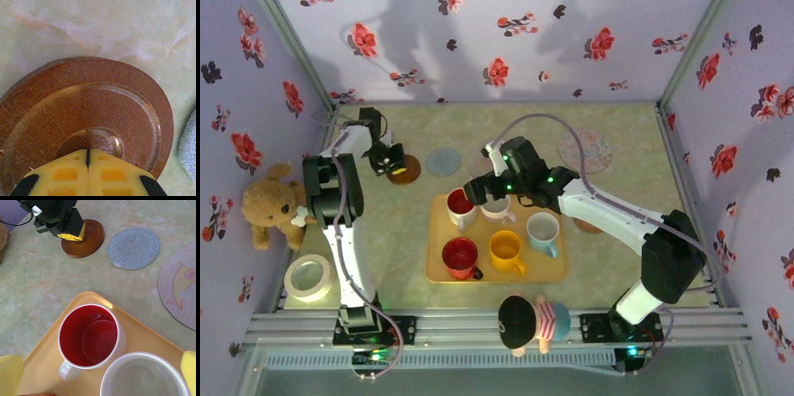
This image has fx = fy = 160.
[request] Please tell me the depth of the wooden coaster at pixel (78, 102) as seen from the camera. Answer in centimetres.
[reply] Approx. 7.7 cm
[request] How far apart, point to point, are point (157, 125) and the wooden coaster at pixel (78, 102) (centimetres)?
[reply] Approx. 5.2 cm
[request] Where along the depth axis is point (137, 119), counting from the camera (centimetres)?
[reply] Approx. 9.2 cm
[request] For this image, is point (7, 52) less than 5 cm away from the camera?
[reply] Nope
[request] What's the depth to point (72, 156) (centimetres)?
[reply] Approx. 7.9 cm
